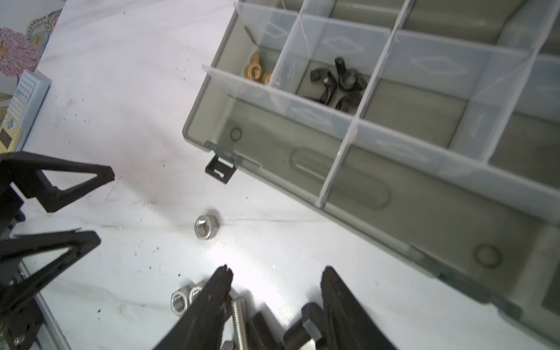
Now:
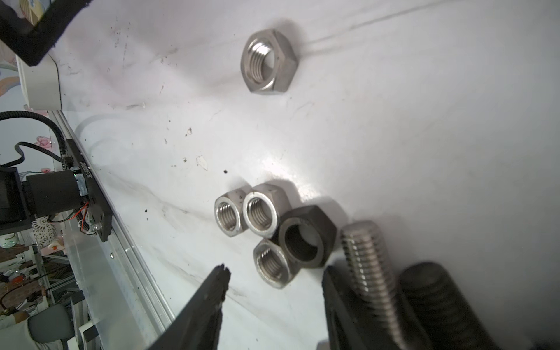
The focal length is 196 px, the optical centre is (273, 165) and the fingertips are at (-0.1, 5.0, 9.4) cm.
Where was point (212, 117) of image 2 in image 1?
[174, 243]
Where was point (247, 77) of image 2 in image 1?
[197, 232]
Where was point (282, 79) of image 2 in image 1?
[212, 233]
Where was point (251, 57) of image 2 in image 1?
[199, 224]
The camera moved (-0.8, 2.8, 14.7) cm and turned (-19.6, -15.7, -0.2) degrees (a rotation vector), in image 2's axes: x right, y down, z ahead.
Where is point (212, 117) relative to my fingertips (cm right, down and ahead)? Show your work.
Same point in image 1: (174, 243)
Lens distortion: small, but non-square pixels can throw off triangulation
Depth ~ 12.7 cm
Right of the camera ~ -3.9 cm
Down from the camera ~ -2.9 cm
From the fingertips = (right, down, depth) - fingertips = (-3.9, -2.9, 12.7) - (-0.1, 5.0, 9.4) = (-3.8, -7.9, 3.3) cm
Would closing now pinch that exact spot? no
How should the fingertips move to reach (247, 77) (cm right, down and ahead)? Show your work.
Same point in image 1: (197, 232)
Lens distortion: small, but non-square pixels can throw off triangulation
Depth ~ 9.2 cm
Right of the camera ~ -1.2 cm
Down from the camera ~ -3.9 cm
From the fingertips = (right, down, depth) - fingertips = (-1.2, -3.9, 9.2) - (-0.1, 5.0, 9.4) = (-1.1, -8.9, -0.2) cm
Would closing now pinch that exact spot? no
